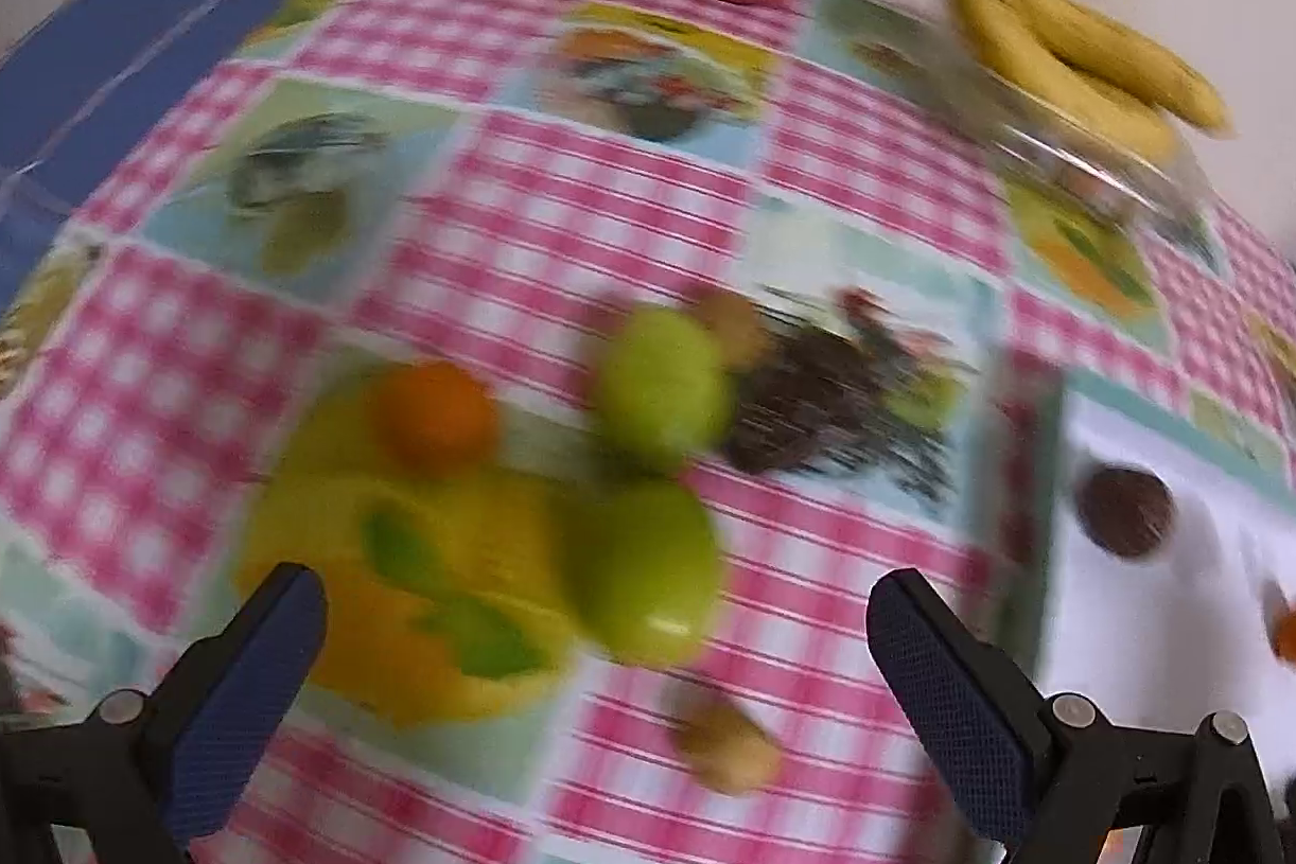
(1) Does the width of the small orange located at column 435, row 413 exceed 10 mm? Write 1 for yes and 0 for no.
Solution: 1
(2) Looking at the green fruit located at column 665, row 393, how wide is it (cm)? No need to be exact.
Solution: About 4 cm.
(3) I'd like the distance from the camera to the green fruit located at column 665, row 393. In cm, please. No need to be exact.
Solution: About 17 cm.
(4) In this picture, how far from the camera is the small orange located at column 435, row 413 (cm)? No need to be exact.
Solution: About 17 cm.
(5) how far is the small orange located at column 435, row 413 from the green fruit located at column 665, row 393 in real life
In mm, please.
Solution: About 60 mm.
